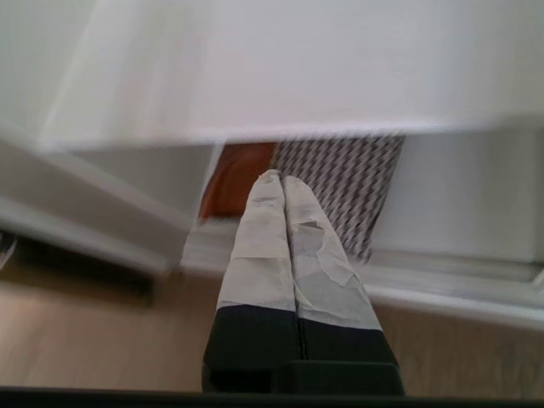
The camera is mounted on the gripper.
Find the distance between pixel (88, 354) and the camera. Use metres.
~1.040 m
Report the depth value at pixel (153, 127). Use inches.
~18.0 in
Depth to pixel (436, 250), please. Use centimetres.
~72.7 cm
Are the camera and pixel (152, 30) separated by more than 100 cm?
No
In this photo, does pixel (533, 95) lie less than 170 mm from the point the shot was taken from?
No
